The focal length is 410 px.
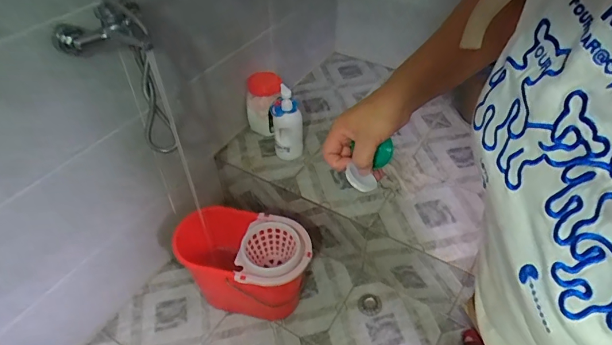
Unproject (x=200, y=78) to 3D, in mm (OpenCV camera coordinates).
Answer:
(-295, -261, 1136)

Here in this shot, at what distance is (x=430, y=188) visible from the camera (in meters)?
1.246

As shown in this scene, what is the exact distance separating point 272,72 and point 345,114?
1.000 meters

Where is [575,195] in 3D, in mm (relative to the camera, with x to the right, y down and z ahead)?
(140, 12, 211)

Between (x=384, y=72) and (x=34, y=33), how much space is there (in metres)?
1.196

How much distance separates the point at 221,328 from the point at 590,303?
46.41 inches

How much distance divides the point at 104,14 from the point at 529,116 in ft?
2.528

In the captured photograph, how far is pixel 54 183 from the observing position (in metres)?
0.891

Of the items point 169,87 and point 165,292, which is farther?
point 165,292

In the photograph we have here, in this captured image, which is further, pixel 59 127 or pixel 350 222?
pixel 350 222

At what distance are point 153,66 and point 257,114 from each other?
55.8 cm

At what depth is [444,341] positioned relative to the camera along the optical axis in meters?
1.177

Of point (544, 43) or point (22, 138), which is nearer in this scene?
point (544, 43)

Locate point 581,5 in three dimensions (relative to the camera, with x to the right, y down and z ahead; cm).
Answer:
(14.7, -8.9, 21.8)

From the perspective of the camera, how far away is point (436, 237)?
1114mm

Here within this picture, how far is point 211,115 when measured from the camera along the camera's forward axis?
127.8 centimetres

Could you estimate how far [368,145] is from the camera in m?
0.456

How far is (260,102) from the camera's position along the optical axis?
135.4 cm

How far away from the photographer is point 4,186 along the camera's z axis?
835 mm

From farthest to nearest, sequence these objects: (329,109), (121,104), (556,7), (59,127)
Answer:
(329,109)
(121,104)
(59,127)
(556,7)

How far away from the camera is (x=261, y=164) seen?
4.417 ft

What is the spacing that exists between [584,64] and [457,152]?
1190 mm

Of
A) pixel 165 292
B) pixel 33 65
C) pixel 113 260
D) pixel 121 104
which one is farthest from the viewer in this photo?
pixel 165 292
